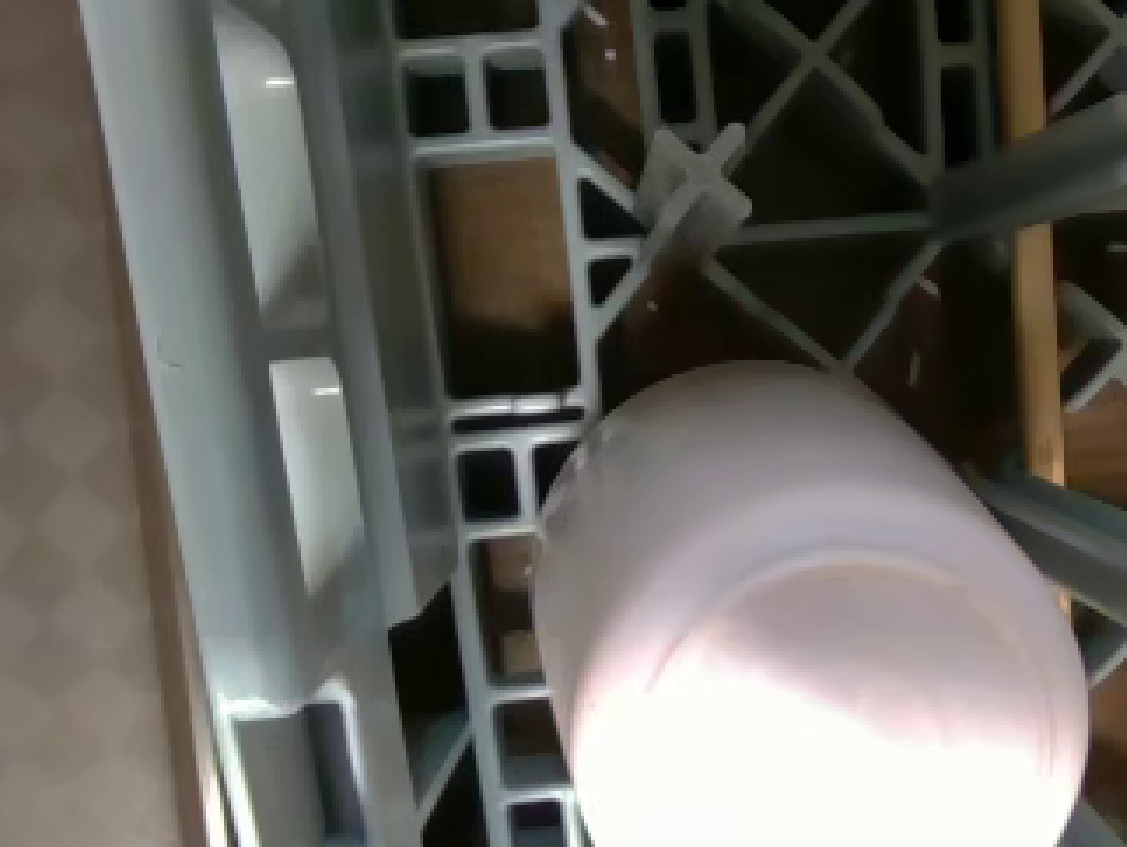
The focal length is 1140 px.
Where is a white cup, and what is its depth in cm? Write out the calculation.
Pixel: (810, 656)
Endpoints: (595, 839), (985, 514)
Span in the image = √((985 − 595)² + (839 − 514)²) = 508 px
Actual span ≈ 5.4 cm
Distance = focal length × actual span / span in the image = 1140 × 5.4 / 508 = 12.1 cm
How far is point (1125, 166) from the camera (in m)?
0.129
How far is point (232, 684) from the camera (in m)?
0.121
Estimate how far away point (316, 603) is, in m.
0.139
